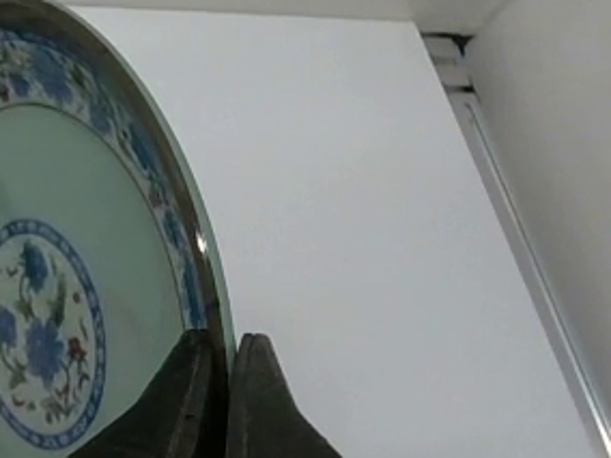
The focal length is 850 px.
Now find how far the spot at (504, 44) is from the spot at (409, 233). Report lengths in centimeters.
Best guess: 23.9 cm.
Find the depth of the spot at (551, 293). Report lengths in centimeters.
About 68.9 cm.
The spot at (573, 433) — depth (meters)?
It's about 0.616 m away.
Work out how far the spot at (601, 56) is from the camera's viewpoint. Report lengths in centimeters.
About 68.1 cm from the camera.
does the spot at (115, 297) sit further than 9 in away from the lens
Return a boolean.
false
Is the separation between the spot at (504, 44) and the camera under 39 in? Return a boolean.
true
